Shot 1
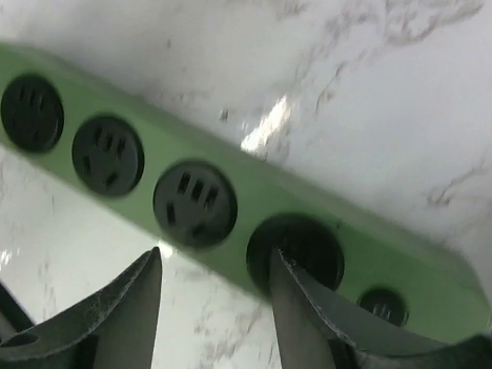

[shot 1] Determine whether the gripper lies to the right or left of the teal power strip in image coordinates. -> right
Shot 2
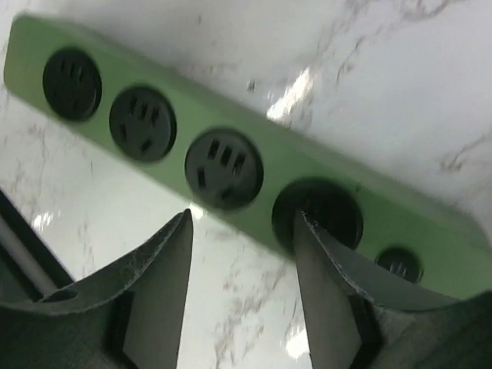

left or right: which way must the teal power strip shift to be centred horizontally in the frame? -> right
